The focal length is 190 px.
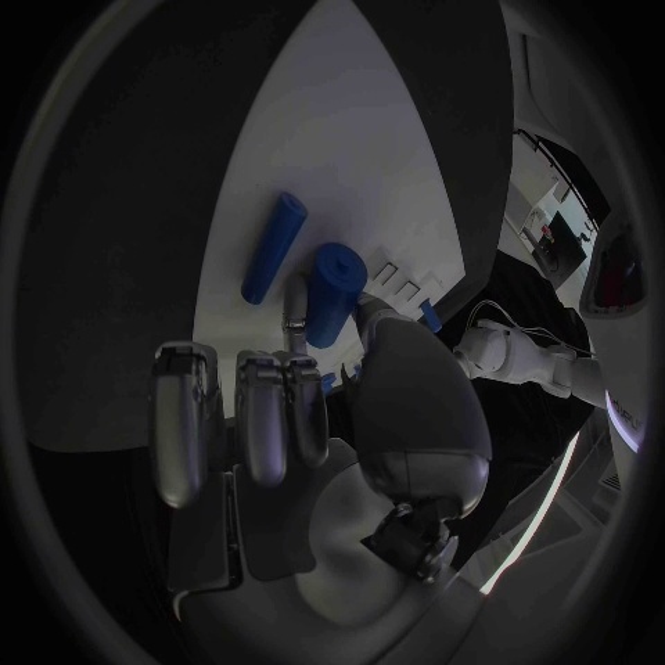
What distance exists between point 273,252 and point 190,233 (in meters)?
0.041

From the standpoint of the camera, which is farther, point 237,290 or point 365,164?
point 237,290

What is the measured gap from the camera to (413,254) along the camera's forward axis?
0.511ft

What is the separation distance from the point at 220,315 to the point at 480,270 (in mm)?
498

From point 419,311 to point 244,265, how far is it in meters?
0.283

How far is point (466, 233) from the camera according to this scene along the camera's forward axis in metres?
0.179

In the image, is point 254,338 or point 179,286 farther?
point 254,338

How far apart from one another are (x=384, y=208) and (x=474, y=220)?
16.0 cm

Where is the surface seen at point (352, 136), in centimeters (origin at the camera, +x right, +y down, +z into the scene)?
(1.1, -6.7, 6.3)

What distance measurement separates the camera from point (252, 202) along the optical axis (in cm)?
6.9

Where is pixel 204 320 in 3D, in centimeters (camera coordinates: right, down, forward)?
(-7.9, -0.6, 10.6)

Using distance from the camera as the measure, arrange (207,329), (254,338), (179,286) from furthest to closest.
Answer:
(254,338)
(207,329)
(179,286)

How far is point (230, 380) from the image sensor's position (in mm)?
166

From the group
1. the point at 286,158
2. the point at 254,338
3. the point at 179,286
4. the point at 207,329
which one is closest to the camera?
the point at 286,158

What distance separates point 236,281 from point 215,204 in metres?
0.039

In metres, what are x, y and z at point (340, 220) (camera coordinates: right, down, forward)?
(0.007, -0.049, 0.096)

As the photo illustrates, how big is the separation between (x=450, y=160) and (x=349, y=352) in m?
0.240

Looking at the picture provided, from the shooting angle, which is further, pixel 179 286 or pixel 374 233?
pixel 374 233

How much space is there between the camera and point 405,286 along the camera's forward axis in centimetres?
16.1

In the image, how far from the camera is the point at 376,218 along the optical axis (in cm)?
10.5

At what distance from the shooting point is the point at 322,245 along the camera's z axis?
10.4 centimetres

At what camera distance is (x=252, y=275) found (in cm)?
8.5

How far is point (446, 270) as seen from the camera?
0.759ft
